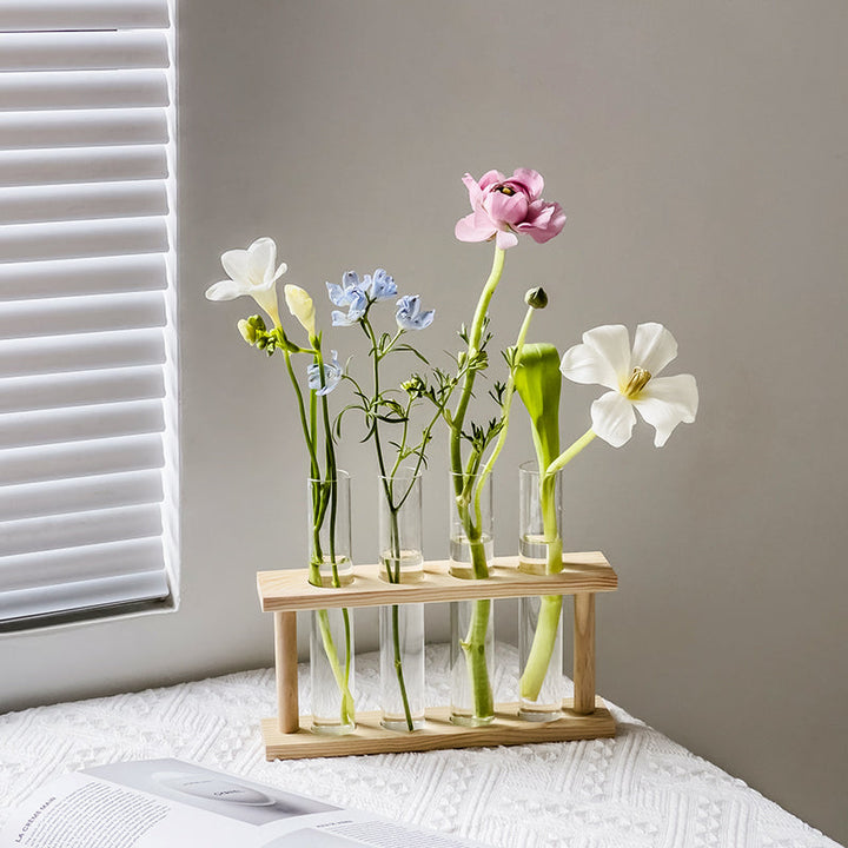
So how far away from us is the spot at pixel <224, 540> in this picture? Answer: About 1.44 metres.
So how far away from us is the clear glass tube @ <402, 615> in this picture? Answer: About 1.31 metres.
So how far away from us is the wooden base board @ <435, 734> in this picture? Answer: About 1.32 metres.
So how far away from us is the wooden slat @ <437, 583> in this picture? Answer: About 1.31 metres.
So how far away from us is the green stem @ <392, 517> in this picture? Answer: About 1.30 metres.
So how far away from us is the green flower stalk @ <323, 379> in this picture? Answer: About 1.25 metres.
